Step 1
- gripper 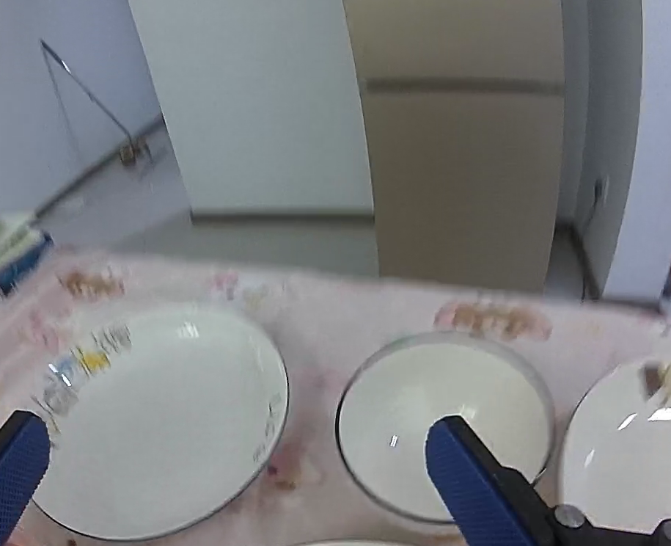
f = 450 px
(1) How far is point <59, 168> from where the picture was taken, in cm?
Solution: Approximately 249 centimetres.
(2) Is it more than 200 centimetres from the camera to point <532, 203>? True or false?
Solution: false
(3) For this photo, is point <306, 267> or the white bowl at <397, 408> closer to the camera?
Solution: The white bowl at <397, 408> is closer to the camera.
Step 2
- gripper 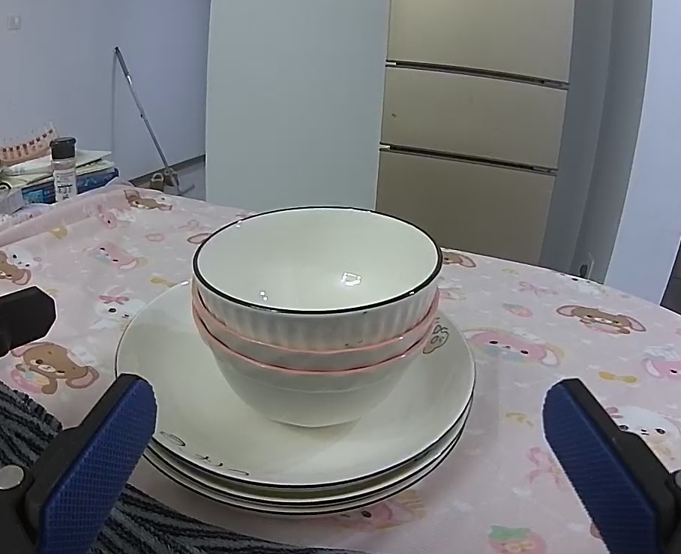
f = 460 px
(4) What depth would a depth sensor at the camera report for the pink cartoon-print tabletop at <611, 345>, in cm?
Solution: I'd say 37 centimetres.
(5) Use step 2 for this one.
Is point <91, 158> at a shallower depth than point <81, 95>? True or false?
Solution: true
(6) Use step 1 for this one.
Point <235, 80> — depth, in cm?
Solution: Somewhere near 161 centimetres.
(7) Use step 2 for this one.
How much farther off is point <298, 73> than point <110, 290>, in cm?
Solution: by 140 centimetres
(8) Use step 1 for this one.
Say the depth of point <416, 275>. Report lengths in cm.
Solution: It's about 136 centimetres away.
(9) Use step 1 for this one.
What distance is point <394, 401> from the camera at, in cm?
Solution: Roughly 26 centimetres.
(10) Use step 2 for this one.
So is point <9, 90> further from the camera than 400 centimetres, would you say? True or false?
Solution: false
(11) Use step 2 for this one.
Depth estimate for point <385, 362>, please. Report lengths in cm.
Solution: Roughly 19 centimetres.
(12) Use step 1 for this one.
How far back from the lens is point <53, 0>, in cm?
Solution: That's 217 centimetres.
